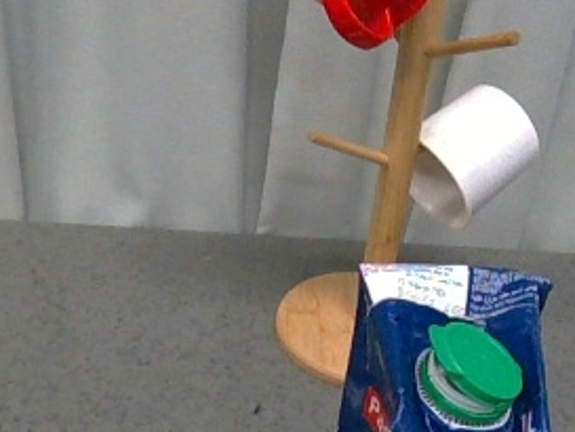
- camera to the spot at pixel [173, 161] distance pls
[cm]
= 68.5
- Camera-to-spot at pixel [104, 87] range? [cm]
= 65.7
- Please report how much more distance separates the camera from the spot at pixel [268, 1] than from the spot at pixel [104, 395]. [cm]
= 12.3
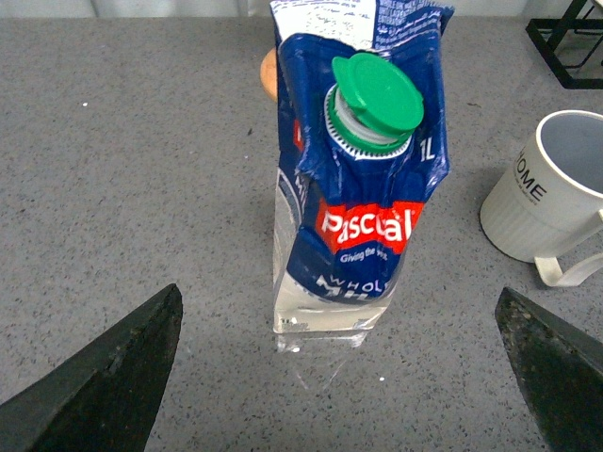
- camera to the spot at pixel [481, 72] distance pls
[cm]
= 46.0
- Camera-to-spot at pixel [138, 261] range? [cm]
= 29.7
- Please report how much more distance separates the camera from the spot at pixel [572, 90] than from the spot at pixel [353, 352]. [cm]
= 18.0
